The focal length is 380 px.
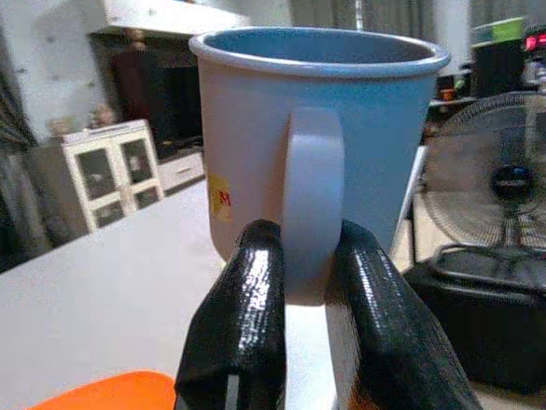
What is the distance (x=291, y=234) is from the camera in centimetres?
8.4

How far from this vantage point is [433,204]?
1059mm

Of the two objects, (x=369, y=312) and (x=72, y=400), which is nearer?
(x=369, y=312)

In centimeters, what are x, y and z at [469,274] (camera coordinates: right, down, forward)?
(54.7, 19.2, 105.5)

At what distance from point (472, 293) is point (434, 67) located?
1.076m

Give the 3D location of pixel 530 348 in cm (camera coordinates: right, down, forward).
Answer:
(67.9, 37.9, 100.0)

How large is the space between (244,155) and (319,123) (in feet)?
0.097

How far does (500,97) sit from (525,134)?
0.342ft

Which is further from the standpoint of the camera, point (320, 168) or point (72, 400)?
point (72, 400)

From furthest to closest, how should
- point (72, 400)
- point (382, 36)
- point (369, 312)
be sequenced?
1. point (72, 400)
2. point (382, 36)
3. point (369, 312)

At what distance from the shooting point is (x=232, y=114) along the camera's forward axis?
0.107 metres

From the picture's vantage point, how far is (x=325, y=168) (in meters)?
0.082

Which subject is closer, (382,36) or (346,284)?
(346,284)

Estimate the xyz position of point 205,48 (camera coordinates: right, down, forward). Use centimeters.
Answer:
(-1.9, -4.5, 10.9)

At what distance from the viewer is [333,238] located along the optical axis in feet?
0.271

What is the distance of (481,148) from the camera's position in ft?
3.103

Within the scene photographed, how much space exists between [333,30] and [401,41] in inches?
1.16

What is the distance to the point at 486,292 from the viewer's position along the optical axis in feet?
3.289

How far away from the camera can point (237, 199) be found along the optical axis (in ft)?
0.401

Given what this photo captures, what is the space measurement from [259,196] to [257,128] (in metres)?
0.021

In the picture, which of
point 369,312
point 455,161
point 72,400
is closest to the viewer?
point 369,312

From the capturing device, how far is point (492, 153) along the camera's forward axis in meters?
0.930
